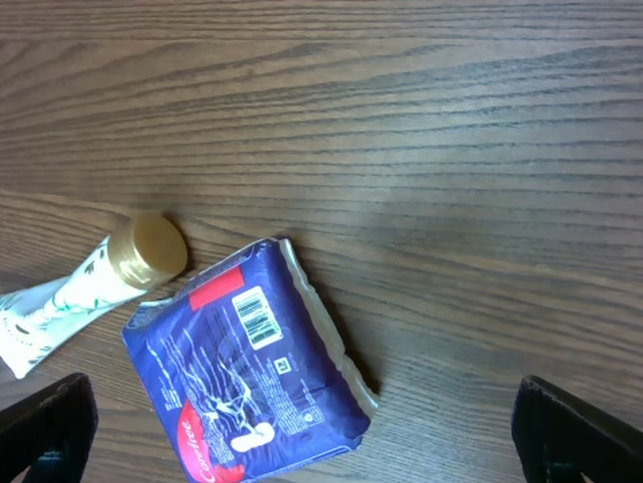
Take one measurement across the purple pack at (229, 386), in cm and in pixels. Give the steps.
Real span: about 12.5 cm
Edge pixels: (162, 423), (334, 329)
Apparent span = sqrt((334 - 162)^2 + (423 - 329)^2) = 196 px
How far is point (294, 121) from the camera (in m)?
0.282
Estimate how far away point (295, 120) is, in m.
0.282
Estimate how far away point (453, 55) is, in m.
0.248
